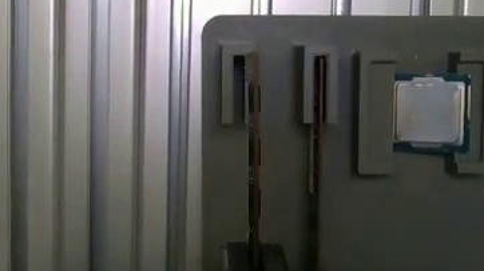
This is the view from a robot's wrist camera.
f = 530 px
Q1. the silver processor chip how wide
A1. roughly 3.2 cm

